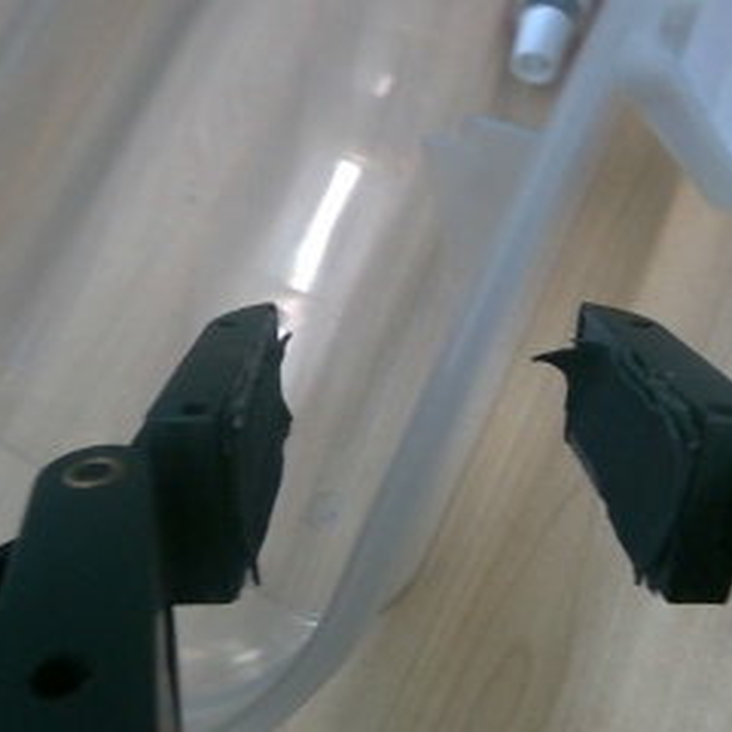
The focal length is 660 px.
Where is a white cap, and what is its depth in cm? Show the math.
Pixel: (541, 41)
Opposite edges: (516, 35), (561, 52)
Size in the image = sqrt((561 - 516)**2 + (52 - 35)**2) = 48 px
True size ~ 1.4 cm
Depth = focal length * true size / size in the image = 660 * 1.4 / 48 = 19.2 cm
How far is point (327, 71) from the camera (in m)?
0.22
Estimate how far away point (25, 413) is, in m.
0.21
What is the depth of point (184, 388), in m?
0.08
